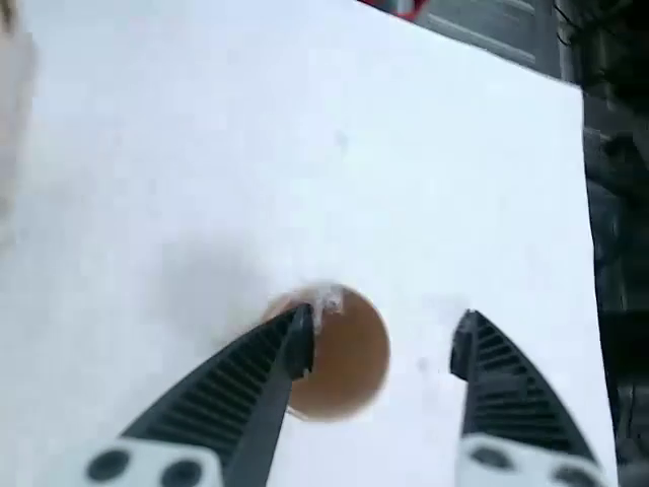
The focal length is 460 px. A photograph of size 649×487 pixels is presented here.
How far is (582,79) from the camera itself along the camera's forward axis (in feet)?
5.236

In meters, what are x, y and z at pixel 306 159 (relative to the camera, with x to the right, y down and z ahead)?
(-0.010, -0.063, 0.376)

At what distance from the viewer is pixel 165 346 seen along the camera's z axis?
314 millimetres

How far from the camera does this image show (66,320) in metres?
0.295

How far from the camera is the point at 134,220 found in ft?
1.047

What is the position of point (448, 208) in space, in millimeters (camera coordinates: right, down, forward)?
(118, -26, 418)

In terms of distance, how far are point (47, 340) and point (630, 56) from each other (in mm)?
1893

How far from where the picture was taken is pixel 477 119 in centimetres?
45.0

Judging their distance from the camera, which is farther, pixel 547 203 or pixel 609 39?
pixel 609 39

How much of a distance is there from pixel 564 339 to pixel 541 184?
0.153m

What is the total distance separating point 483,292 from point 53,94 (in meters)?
0.374

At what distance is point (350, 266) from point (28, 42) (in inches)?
11.02

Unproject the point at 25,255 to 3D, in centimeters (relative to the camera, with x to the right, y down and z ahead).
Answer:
(-18.5, 1.1, 29.2)

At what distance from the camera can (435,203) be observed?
0.414 metres

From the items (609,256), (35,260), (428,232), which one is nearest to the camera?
(35,260)

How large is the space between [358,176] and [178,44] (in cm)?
17.5

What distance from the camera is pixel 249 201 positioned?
0.352 m

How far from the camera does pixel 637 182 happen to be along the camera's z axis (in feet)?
4.694

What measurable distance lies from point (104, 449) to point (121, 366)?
9.79 inches

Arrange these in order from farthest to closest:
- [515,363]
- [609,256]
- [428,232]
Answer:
[609,256] → [428,232] → [515,363]

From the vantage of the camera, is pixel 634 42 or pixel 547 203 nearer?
pixel 547 203

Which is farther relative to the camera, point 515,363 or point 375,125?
point 375,125

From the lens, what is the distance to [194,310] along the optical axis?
32.4 cm
